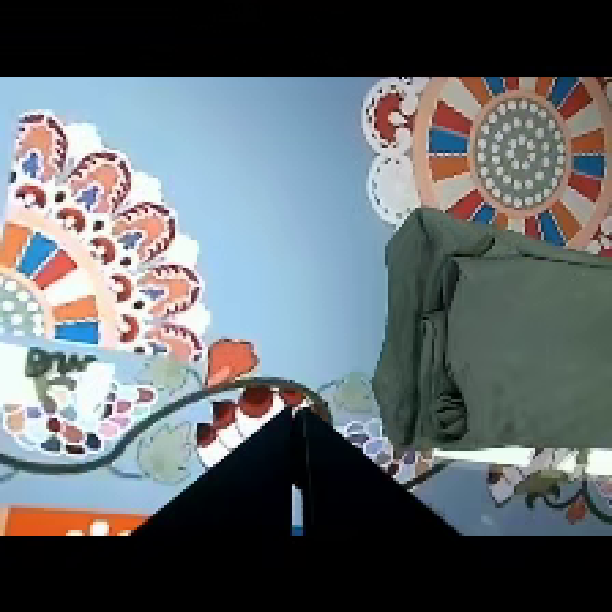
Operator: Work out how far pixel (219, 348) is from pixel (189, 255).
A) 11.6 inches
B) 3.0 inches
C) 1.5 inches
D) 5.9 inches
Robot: B) 3.0 inches
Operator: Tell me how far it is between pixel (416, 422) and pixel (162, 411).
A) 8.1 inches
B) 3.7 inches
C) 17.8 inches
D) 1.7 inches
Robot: A) 8.1 inches
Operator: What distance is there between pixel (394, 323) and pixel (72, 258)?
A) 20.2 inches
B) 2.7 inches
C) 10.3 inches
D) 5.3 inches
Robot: C) 10.3 inches
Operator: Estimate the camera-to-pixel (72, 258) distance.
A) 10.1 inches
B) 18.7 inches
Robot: B) 18.7 inches
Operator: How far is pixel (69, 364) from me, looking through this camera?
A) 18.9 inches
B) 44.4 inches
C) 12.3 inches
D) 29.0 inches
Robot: A) 18.9 inches
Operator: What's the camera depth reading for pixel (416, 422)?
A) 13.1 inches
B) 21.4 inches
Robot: B) 21.4 inches
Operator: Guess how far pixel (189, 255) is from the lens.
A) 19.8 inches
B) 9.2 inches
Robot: A) 19.8 inches
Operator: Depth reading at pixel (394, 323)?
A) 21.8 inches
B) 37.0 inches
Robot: A) 21.8 inches
